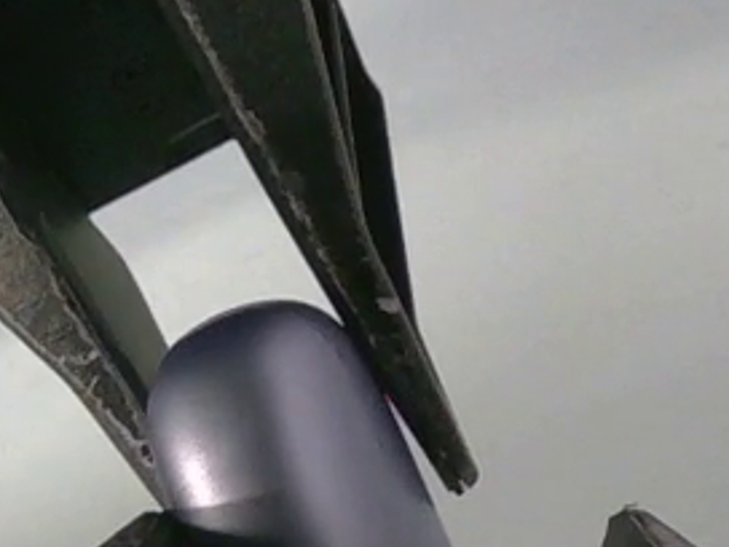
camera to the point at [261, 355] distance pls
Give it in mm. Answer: The point at [261, 355] lies at roughly 145 millimetres from the camera.
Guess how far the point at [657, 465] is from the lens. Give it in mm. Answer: The distance from the camera to the point at [657, 465] is 443 millimetres.
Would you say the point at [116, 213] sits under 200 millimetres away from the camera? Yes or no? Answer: no
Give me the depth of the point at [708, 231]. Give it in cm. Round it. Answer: Relative to the camera, the point at [708, 231] sits at a depth of 48 centimetres.
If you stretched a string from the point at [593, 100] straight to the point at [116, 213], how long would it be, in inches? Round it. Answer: The point at [593, 100] and the point at [116, 213] sit about 9 inches from each other.
